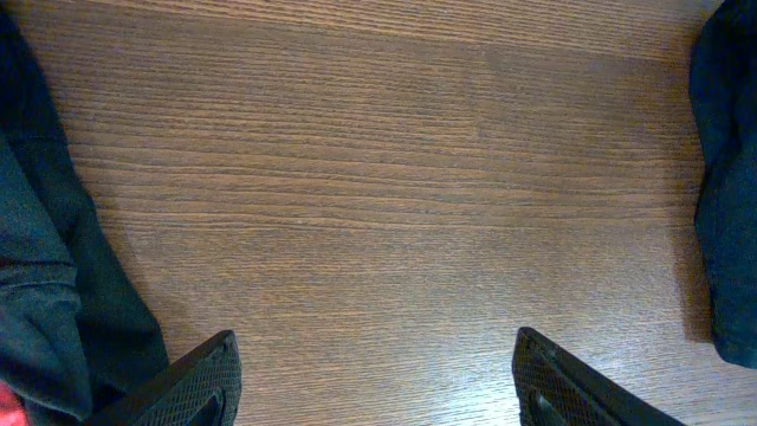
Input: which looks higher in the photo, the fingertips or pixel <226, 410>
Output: the fingertips
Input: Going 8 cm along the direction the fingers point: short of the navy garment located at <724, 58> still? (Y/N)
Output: Y
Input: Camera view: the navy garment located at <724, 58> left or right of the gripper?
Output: right
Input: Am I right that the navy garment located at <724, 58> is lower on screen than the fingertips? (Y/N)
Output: N
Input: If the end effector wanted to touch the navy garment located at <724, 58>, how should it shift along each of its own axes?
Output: 21.6 cm to the right / 5.5 cm up / 18.6 cm forward
